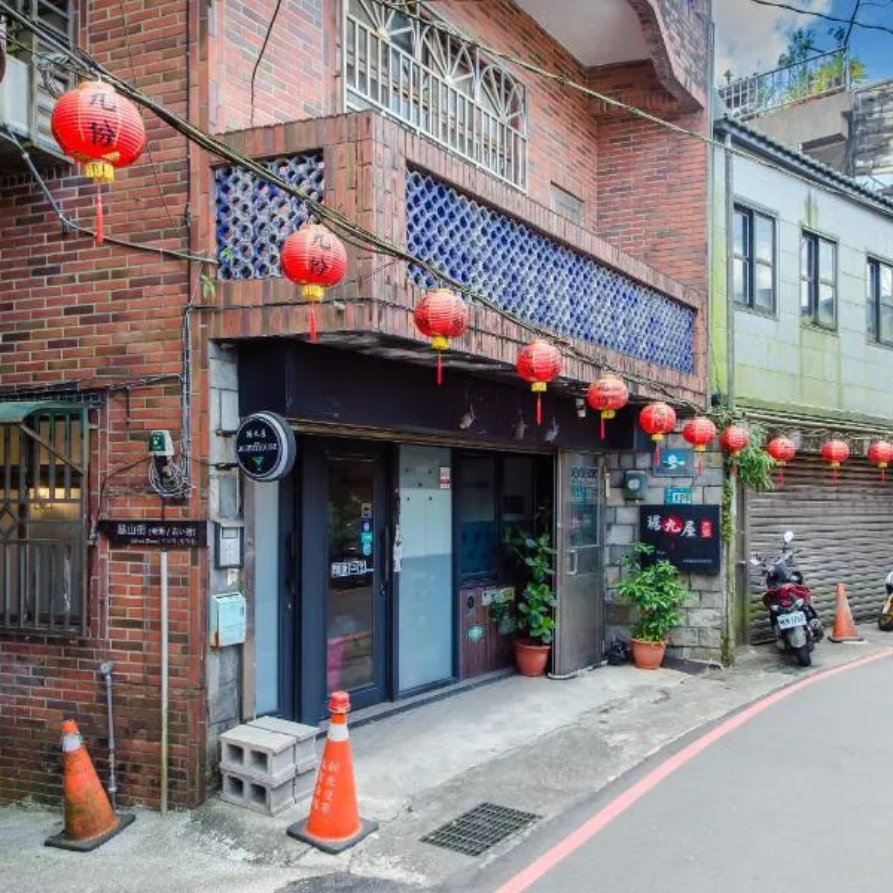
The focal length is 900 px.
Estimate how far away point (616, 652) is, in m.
10.79
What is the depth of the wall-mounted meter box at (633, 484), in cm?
1104.7
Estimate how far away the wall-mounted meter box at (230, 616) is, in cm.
612.5
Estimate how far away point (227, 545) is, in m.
6.23
